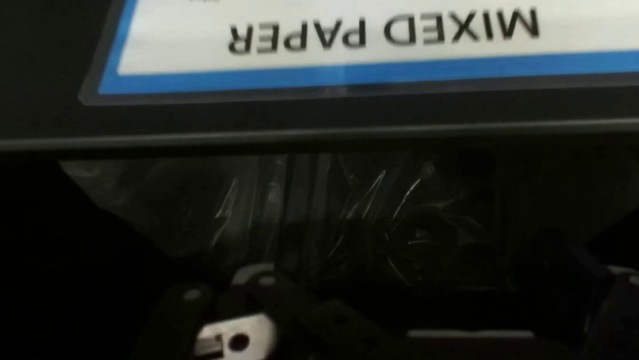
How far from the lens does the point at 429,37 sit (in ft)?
0.65

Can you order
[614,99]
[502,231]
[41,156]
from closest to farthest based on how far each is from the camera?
[614,99] < [41,156] < [502,231]

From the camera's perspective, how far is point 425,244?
1.773 ft

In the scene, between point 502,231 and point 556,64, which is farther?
point 502,231

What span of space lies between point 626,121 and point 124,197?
311 mm

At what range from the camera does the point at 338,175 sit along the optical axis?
58.7cm

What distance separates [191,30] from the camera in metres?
0.22

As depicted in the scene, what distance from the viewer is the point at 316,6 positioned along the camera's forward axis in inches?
8.39

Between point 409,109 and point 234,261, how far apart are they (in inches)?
14.94

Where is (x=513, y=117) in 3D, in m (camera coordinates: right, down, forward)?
(0.082, -0.027, 0.175)

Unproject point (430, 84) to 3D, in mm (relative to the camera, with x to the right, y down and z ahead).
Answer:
(50, -42, 186)

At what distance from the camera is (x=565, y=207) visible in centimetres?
34.8

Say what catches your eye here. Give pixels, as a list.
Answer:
- clear plastic liner (327, 218)

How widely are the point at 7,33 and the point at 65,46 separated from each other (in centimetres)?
3.8

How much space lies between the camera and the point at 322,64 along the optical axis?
19.8 centimetres

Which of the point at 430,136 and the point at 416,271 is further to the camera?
the point at 416,271

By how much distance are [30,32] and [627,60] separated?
0.29 meters

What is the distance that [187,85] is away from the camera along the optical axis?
0.20 m
